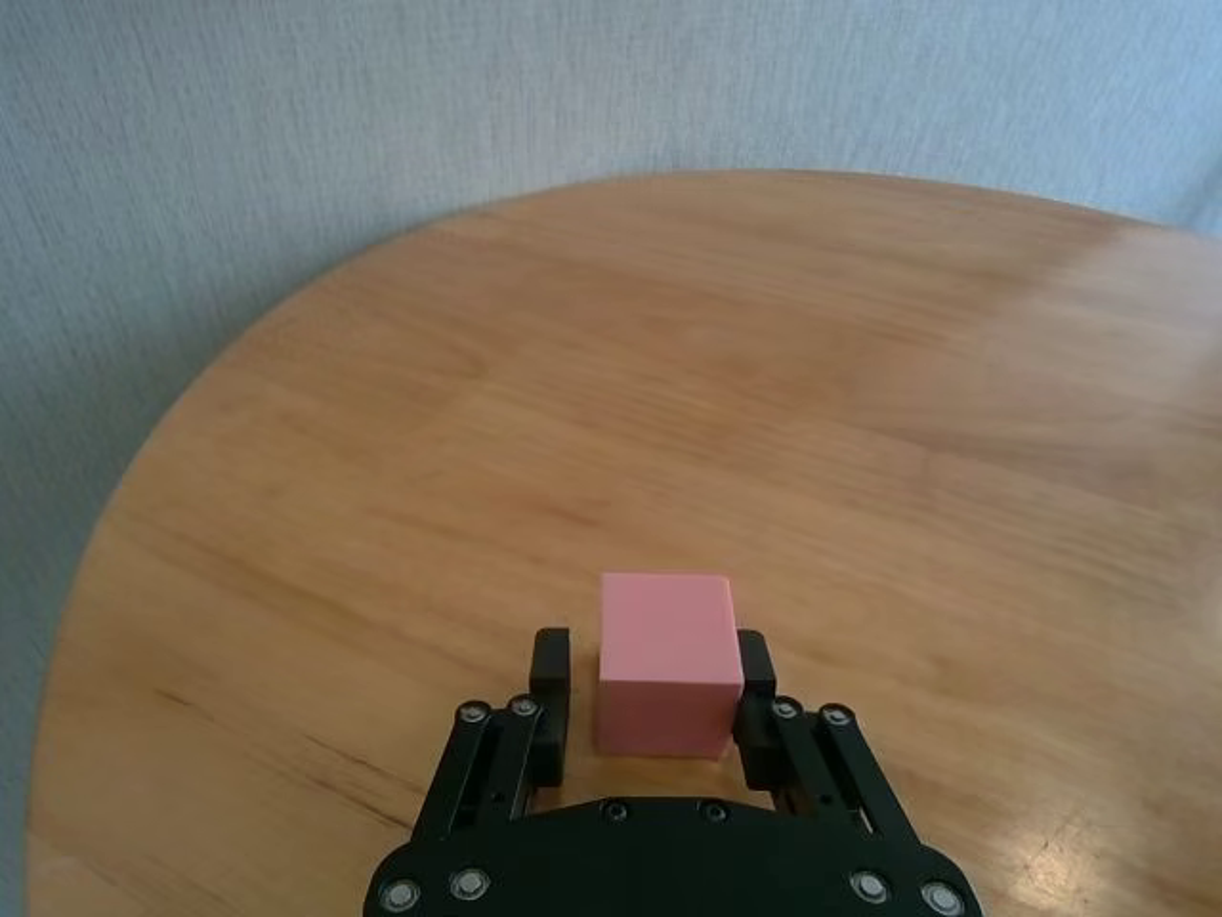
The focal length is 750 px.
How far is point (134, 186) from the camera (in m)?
0.325
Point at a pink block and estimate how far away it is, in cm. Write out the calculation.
Position in the image: (669, 660)
Opposite edges: (668, 756), (674, 576)
Apparent size = sqrt((674 - 668)^2 + (756 - 576)^2) = 180 px
True size ≈ 4.0 cm
Depth = focal length * true size / apparent size = 750 * 4.0 / 180 = 16.7 cm
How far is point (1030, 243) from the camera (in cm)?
41.8
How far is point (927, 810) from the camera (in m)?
0.167
